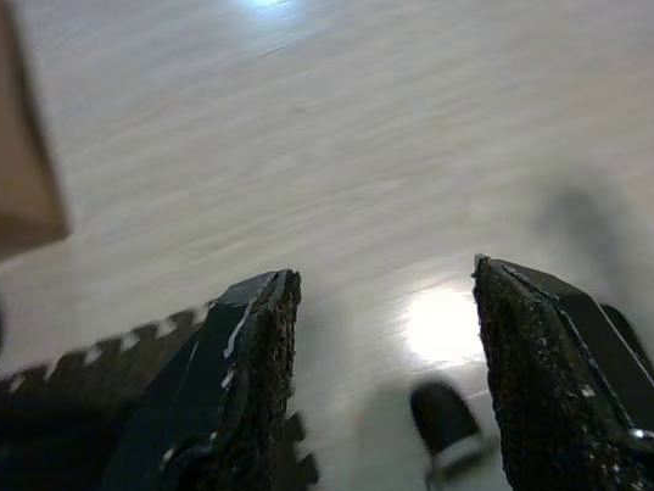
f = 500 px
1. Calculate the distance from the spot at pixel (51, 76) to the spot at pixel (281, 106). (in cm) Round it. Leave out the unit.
44
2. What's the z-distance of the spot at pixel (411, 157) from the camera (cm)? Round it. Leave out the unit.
70
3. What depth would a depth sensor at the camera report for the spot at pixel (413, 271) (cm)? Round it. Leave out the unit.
65
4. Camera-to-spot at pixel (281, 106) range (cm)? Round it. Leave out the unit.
79
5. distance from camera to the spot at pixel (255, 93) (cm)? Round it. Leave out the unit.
81
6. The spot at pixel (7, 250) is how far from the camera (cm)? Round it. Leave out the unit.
79
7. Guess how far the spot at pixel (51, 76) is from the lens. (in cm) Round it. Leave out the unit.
89
